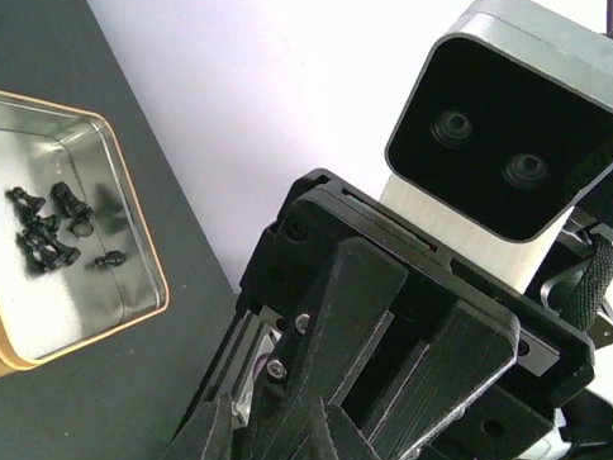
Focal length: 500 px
Prompt: Guess how far the surface at (267, 93) is from the lens.
A) 37.3 centimeters B) 115.6 centimeters C) 65.7 centimeters
Response: C

Prompt: How much farther off is the surface at (353, 47) than the surface at (176, 389)?
A) 13.1 centimeters B) 28.0 centimeters
Response: A

Prompt: Which is farther out, the surface at (24, 406) or the surface at (576, 126)?
A) the surface at (24, 406) B) the surface at (576, 126)
Response: A

Prompt: How far is the surface at (294, 338) from where the picture was taken?
A) 9.1 centimeters B) 24.5 centimeters C) 40.2 centimeters D) 14.9 centimeters
Response: D

Prompt: Not the pixel distance, the real one: how far is the surface at (267, 93) from the surface at (24, 406)?
A) 47.2 centimeters B) 25.8 centimeters
Response: A

Prompt: What depth would a depth sensor at the camera report for the surface at (460, 112)?
A) 6.3 centimeters B) 11.4 centimeters C) 3.5 centimeters D) 1.9 centimeters
Response: B

